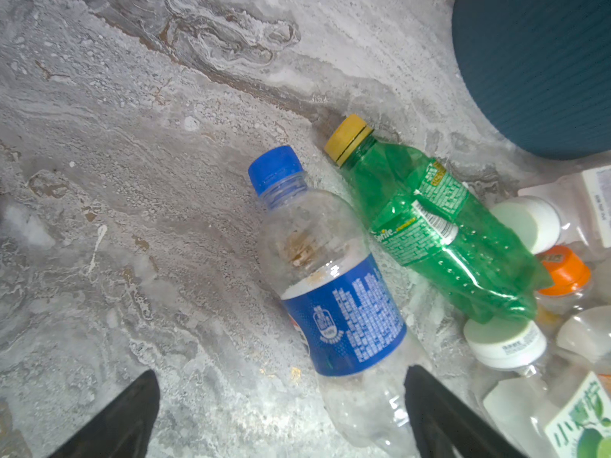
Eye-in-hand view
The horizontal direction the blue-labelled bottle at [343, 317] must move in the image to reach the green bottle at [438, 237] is right.
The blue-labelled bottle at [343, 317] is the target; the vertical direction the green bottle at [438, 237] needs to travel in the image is down.
